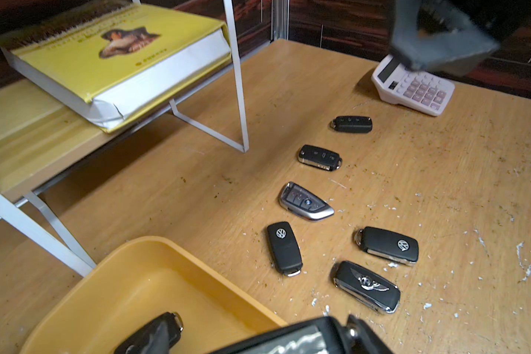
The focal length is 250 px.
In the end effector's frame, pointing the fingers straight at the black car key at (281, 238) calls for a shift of 1.5in to the right and 4.2in down.
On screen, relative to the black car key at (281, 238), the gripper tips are lower.
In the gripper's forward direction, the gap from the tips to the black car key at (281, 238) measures 7.8in.
